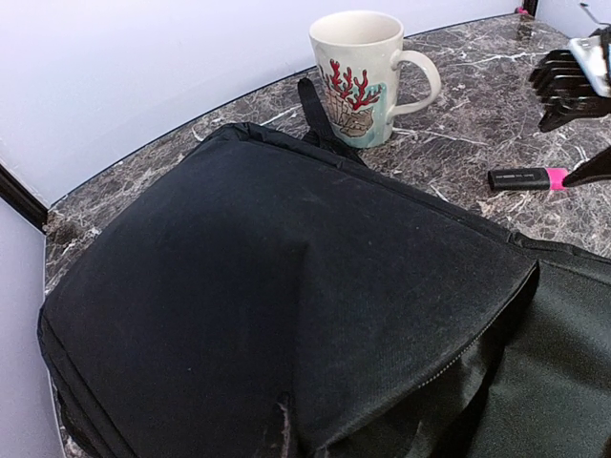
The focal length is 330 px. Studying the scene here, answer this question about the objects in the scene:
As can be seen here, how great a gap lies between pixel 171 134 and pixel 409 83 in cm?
35.9

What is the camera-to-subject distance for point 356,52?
0.836ft

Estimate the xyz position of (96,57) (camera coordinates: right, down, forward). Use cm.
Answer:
(-27.3, -23.5, 34.5)

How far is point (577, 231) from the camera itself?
26.1 centimetres

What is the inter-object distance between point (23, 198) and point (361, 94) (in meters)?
0.54

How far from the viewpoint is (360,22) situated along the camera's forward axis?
297 millimetres

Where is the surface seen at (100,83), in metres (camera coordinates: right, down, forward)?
(-0.278, -0.207, 0.374)

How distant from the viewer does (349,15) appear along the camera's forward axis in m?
0.29

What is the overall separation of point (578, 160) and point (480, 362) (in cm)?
35.0

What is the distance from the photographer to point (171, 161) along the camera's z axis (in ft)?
1.38

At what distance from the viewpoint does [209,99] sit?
475 mm

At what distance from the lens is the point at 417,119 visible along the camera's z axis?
1.251 feet

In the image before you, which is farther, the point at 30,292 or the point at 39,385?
the point at 30,292

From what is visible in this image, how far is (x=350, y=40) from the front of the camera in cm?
31.0

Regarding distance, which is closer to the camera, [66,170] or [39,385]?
[39,385]

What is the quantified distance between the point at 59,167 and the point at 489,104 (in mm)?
658

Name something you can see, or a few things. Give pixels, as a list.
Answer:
- bag (277,305)

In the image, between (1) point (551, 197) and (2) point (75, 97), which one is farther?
(2) point (75, 97)
